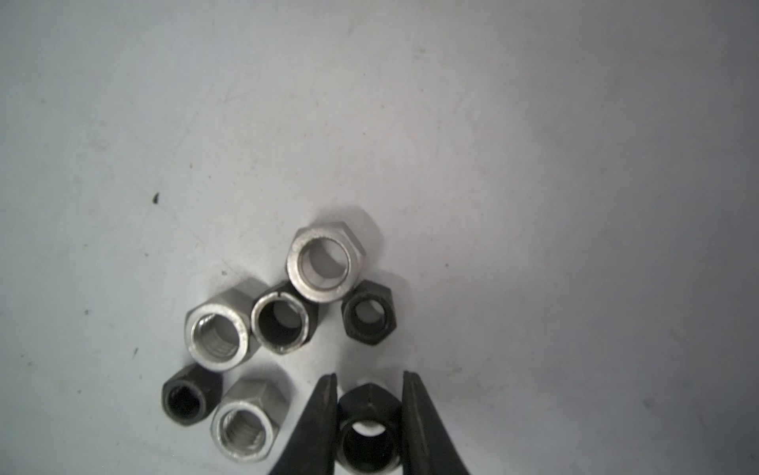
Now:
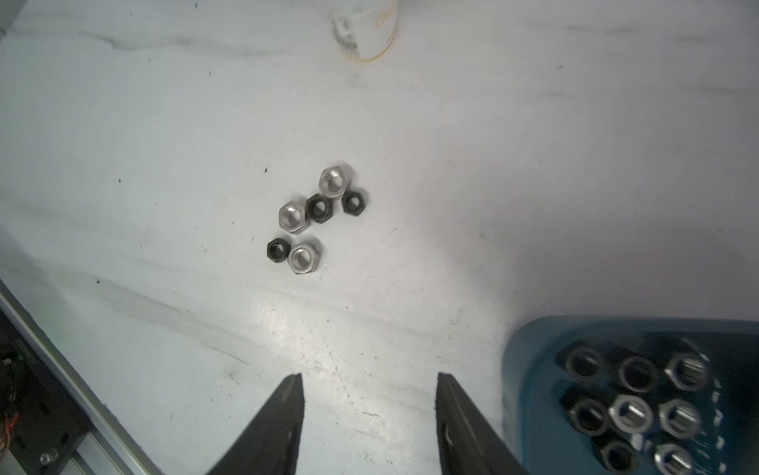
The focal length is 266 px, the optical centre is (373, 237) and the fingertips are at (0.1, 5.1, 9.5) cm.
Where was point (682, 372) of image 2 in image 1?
out of view
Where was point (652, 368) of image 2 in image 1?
out of view
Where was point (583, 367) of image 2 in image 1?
out of view
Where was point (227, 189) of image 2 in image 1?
[69, 236]
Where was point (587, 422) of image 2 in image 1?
out of view
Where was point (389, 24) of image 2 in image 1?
out of view
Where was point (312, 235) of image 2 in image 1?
[274, 364]
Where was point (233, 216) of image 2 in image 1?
[86, 297]
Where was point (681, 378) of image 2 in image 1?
out of view
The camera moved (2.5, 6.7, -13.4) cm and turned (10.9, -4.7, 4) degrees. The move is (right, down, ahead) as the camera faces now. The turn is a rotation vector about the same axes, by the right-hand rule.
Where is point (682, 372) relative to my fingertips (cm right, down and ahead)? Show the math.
Match in image 1: out of view, so can't triangulate
Estimated depth ≈ 17.6 cm
Right of the camera ≈ 20.5 cm
Down from the camera ≈ 8.3 cm
From the fingertips = (right, down, depth) - fingertips = (20.5, 8.3, 17.6) - (0.1, 5.1, 9.5) = (20.4, 3.2, 8.1) cm
Between the fingers? no
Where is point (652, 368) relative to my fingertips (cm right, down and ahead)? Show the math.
Match in image 1: out of view, so can't triangulate
Estimated depth ≈ 17.4 cm
Right of the camera ≈ 18.3 cm
Down from the camera ≈ 8.0 cm
From the fingertips = (right, down, depth) - fingertips = (18.3, 8.0, 17.4) - (0.1, 5.1, 9.5) = (18.2, 2.9, 7.9) cm
Between the fingers? no
